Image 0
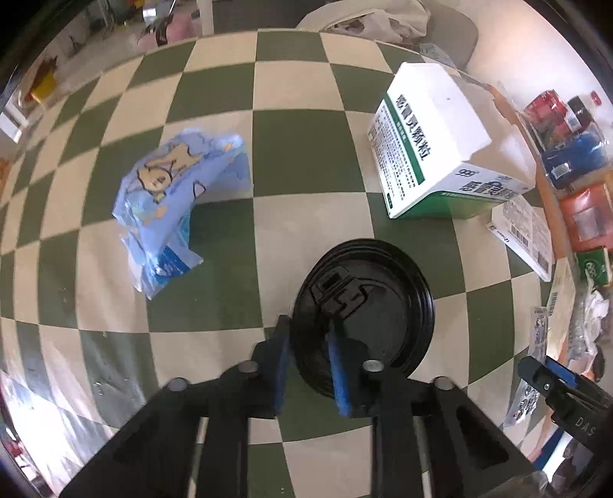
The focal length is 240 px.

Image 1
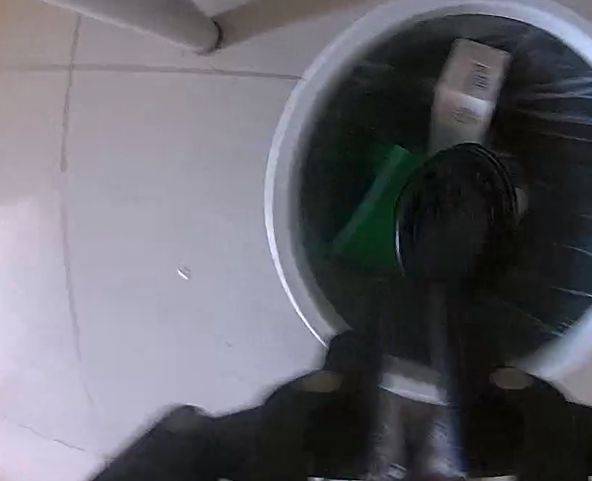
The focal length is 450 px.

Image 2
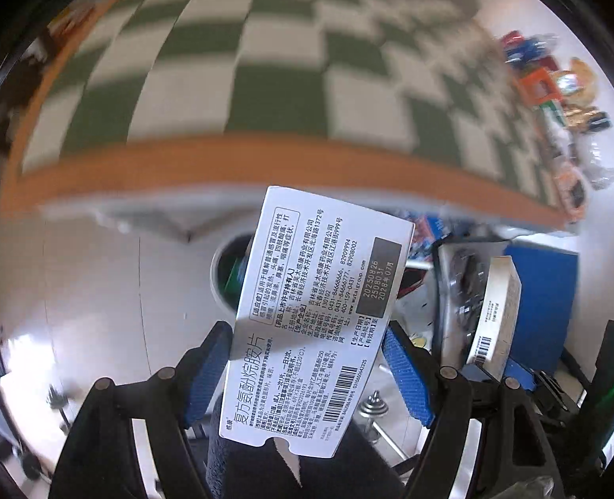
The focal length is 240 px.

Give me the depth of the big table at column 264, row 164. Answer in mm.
Around 143 mm

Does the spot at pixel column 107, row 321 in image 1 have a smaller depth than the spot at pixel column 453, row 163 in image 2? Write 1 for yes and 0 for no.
0

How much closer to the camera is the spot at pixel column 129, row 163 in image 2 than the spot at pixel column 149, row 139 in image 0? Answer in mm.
38 mm

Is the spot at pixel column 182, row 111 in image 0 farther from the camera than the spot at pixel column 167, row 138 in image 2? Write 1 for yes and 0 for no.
1

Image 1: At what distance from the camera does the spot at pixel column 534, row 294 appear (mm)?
Around 296 mm

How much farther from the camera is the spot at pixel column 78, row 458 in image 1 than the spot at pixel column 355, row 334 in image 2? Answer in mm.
541 mm

